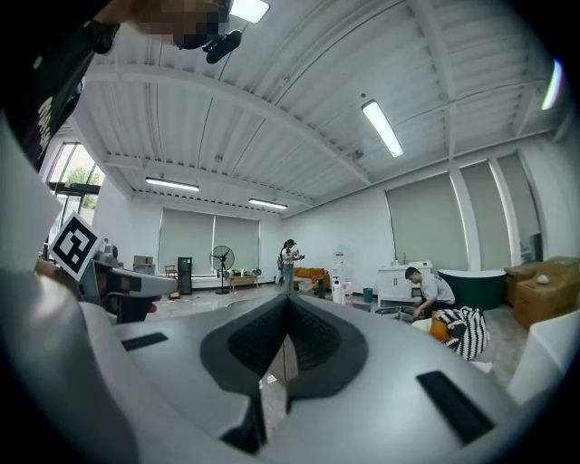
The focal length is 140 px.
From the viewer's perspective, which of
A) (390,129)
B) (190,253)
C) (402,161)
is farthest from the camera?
(190,253)

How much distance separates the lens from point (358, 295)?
2.955m

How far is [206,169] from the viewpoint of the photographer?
95.17 inches

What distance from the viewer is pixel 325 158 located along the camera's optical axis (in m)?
2.319

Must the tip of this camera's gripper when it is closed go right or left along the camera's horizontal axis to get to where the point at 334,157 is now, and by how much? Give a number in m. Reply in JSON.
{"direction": "right", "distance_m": 0.721}

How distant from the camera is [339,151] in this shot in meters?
2.028

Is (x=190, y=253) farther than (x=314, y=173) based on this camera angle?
Yes

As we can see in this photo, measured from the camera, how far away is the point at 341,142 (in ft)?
6.253

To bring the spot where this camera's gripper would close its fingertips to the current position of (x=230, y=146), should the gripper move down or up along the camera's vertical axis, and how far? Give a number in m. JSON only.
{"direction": "up", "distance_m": 1.392}

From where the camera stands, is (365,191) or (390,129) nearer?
(390,129)

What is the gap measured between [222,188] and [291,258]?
254.2 cm

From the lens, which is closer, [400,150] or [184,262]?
[400,150]

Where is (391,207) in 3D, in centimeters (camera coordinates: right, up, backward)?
(231.1, 50.6, -267.3)

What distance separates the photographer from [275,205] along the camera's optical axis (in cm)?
365.1

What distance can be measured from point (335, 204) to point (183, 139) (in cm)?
380.0

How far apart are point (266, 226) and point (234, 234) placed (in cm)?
130.9

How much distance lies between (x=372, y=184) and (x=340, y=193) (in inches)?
35.54

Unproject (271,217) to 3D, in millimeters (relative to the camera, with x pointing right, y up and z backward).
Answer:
(-788, 460, -5485)

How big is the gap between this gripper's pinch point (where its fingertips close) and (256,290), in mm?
4342

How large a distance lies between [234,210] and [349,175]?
3826 mm

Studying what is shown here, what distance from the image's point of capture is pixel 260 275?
4.755 meters

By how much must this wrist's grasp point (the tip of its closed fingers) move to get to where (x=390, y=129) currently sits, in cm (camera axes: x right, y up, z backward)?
(120.6, 126.2, -109.3)

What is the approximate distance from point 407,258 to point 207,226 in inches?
218.88

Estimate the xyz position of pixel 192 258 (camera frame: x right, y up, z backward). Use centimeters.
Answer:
(-304.5, -91.7, -364.2)

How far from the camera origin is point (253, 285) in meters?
4.429

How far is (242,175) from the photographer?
2778 mm

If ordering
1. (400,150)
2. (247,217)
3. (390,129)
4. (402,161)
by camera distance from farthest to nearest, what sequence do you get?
1. (247,217)
2. (402,161)
3. (400,150)
4. (390,129)
